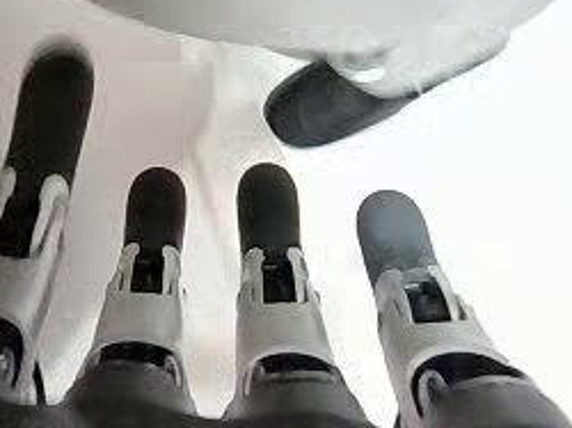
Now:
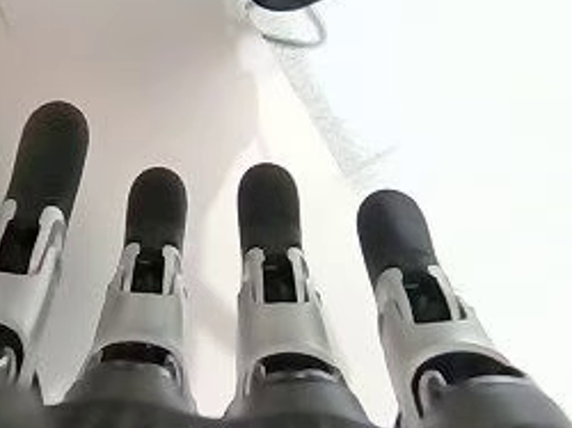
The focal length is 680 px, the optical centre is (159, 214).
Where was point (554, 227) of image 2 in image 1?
[560, 364]
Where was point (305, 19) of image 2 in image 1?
[330, 155]
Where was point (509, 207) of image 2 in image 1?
[517, 342]
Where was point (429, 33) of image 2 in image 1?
[449, 177]
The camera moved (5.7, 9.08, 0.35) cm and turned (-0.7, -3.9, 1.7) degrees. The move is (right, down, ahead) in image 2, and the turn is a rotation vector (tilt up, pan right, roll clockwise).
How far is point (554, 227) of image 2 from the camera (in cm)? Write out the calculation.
Same point in image 1: (560, 364)
Lens distortion: small
With the camera's turn undone = (560, 364) rotated by (0.7, 3.9, -1.7) degrees = (628, 349)
Parallax in y = 349 - 227 = 122 px
Pixels from centre = 349 - 214 = 135 px
Depth = (focal length * move down - pixels from centre * move ahead) / parallax = (680 * 9.08 - 135 * 0.35) / 122 = (6174.4 - 47.25) / 122 = 6127.15 / 122 = 50.2 cm
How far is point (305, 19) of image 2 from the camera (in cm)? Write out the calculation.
Same point in image 1: (330, 155)
Lens distortion: small
With the camera's turn undone = (330, 155) rotated by (0.7, 3.9, -1.7) degrees = (378, 140)
Parallax in y = 140 - 19 = 121 px
Pixels from centre = 140 - 214 = -74 px
Depth = (focal length * move down - pixels from centre * move ahead) / parallax = (680 * 9.08 - (-74) * 0.35) / 121 = (6174.4 - (-25.9)) / 121 = 6200.3 / 121 = 51.2 cm
